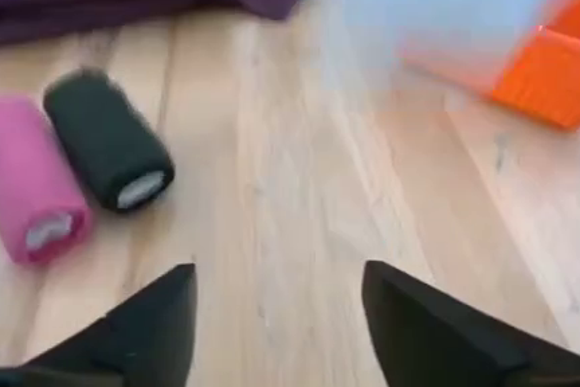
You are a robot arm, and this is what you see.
Q1. What's the distance between the black roll located at (120, 160) and the pink roll located at (39, 208)?
A1. 1.7 inches

Q2. Let's figure out how wide the black roll located at (120, 160) is.
A2. 1.7 inches

